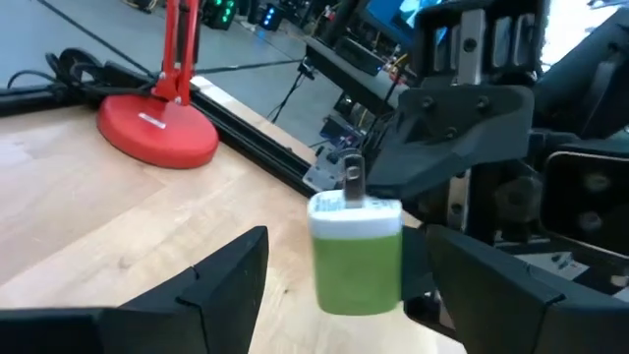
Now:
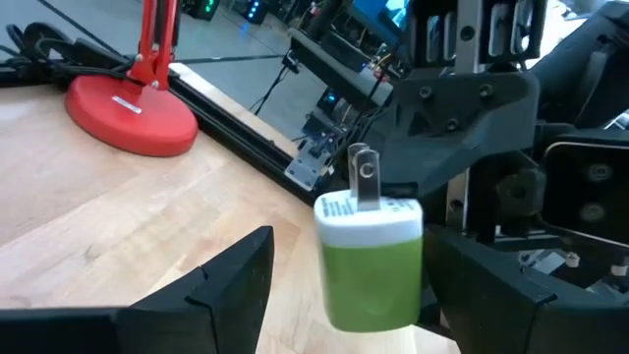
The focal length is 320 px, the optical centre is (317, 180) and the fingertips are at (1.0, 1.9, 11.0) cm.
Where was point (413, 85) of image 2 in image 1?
[416, 94]
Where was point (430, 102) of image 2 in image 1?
[432, 111]
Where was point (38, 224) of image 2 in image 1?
[77, 238]
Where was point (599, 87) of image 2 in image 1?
[605, 96]
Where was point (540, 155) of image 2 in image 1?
[541, 164]
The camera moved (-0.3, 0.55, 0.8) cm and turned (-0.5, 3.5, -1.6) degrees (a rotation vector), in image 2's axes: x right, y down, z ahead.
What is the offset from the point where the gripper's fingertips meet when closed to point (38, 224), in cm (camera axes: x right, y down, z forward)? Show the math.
Same point in image 1: (77, 238)
Lens distortion: small
With the camera's turn undone = (77, 238) rotated by (0.5, -3.5, 1.6) degrees = (44, 231)
Parallax in y = 231 - 224 = 7 px, too small to triangulate
Estimated depth ≈ 24.0 cm
Right of the camera ≈ -21.2 cm
Down from the camera ≈ 3.4 cm
Offset = (right, down, depth) - fingertips = (-21.2, 3.4, 24.0) - (1.0, 1.9, 11.0) = (-22.2, 1.5, 13.0) cm
If I closed now, would that point be between the fingertips? no
